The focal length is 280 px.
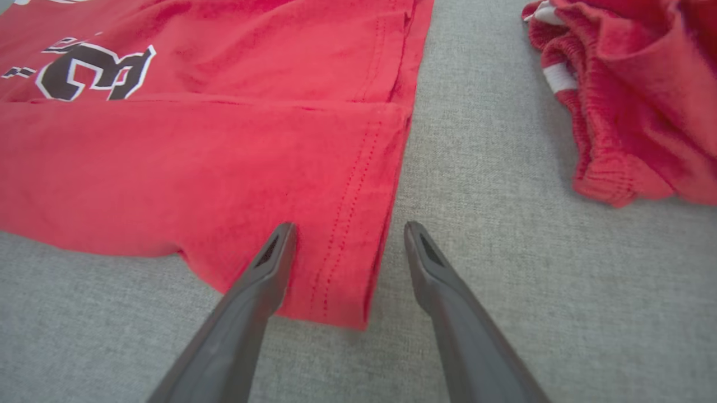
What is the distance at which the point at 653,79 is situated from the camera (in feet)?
0.273

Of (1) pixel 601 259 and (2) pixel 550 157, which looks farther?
(2) pixel 550 157

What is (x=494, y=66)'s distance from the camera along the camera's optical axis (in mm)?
156

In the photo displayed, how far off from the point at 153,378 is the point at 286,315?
2.09 inches

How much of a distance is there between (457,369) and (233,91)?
0.158 metres

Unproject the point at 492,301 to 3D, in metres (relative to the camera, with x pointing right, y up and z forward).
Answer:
(0.049, -0.037, 0.099)

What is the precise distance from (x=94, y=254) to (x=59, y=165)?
5.3 centimetres

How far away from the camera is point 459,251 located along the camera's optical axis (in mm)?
107

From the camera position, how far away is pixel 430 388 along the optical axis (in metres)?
0.090

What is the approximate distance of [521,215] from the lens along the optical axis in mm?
111

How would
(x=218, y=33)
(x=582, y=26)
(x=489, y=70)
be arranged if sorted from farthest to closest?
(x=218, y=33)
(x=489, y=70)
(x=582, y=26)

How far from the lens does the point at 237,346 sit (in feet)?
0.206

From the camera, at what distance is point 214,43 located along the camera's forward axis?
0.556 ft

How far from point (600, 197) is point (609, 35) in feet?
0.196

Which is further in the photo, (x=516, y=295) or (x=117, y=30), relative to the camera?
(x=117, y=30)

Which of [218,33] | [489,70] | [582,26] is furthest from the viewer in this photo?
[218,33]

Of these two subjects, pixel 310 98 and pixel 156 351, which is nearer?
pixel 156 351

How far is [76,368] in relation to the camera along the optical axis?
9.8 cm

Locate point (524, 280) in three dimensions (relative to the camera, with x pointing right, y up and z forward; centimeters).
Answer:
(6.2, -3.0, 10.1)

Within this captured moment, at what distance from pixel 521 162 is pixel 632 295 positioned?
6.5 centimetres

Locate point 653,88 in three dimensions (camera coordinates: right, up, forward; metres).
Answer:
(0.097, 0.036, 0.085)

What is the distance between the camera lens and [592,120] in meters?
0.100
